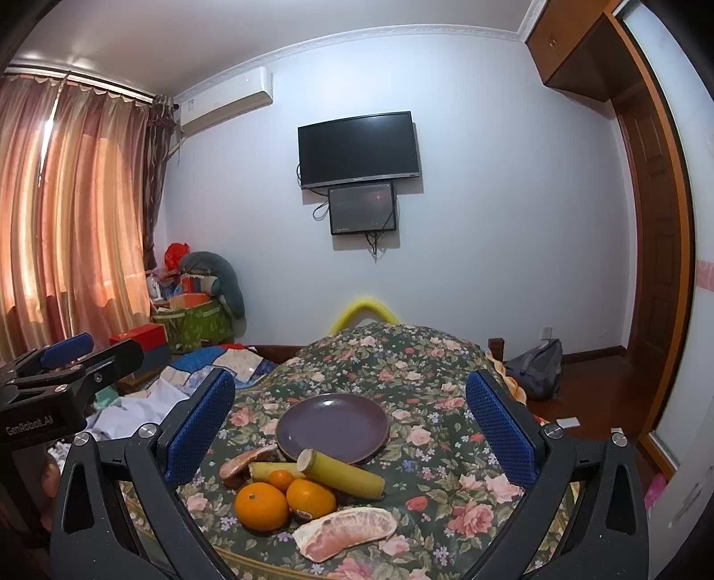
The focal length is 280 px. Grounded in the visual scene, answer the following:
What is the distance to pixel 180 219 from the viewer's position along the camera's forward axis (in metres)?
1.911

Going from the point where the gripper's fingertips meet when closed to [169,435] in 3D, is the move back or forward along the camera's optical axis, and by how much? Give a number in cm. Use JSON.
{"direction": "back", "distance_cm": 6.4}

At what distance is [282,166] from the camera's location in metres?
1.670

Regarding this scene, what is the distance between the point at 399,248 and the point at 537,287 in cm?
94.9

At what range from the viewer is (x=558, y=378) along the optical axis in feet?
4.063

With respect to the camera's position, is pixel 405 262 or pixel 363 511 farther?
pixel 405 262

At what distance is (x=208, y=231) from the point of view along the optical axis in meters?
1.874

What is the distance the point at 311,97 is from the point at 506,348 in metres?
2.157

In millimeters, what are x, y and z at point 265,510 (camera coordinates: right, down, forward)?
(-94, 242, 231)

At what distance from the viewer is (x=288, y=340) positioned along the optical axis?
6.247 ft

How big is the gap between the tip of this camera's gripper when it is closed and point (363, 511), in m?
0.244

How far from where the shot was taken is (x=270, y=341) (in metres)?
1.935

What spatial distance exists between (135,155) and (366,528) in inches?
99.08

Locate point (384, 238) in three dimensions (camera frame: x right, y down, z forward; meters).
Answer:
(0.216, -0.349, 1.632)

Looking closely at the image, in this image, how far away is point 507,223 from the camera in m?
1.449

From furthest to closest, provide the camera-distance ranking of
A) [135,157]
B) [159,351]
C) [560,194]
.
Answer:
[135,157] → [560,194] → [159,351]

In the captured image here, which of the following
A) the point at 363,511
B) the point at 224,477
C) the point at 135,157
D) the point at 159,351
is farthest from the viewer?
the point at 135,157

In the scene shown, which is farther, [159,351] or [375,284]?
[375,284]

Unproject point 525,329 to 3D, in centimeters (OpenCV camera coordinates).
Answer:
(117.1, 22.5, 155.4)

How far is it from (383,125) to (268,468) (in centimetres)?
171.1

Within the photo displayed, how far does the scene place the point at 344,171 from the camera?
152.9 centimetres

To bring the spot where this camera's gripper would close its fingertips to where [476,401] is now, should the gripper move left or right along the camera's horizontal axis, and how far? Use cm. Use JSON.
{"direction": "right", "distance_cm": 5.2}

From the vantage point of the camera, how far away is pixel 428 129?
143.2 centimetres

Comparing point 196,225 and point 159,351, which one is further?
point 196,225

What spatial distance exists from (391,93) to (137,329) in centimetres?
200.4

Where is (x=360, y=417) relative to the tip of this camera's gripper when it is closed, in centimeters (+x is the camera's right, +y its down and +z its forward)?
(2.0, 18.4, 34.0)

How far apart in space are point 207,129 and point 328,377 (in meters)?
2.167
